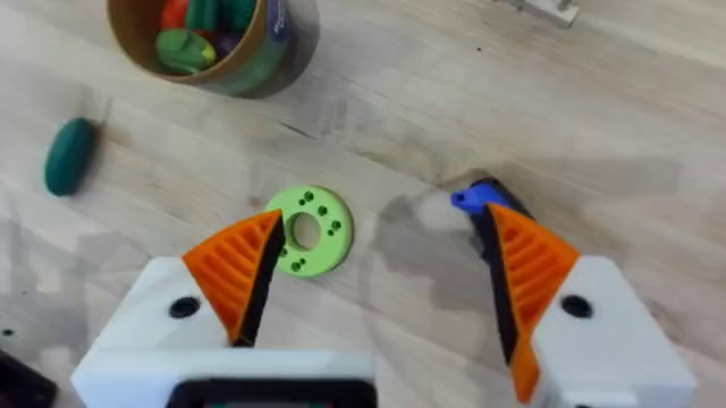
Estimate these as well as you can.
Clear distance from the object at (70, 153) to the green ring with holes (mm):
214
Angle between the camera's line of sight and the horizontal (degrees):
78
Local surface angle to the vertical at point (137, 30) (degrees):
13
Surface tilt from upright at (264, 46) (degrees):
3
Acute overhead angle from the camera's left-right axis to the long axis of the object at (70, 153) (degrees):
68
